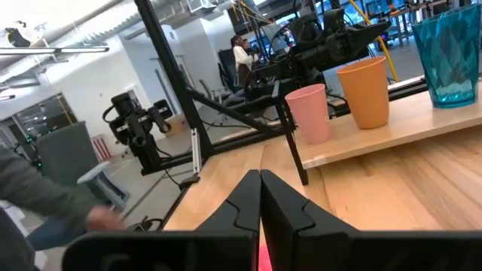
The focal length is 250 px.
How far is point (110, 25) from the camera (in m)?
4.164
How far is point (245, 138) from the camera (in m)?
0.825
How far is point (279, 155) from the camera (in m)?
0.633
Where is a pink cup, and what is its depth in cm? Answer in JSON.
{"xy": [306, 98], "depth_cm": 46.6}
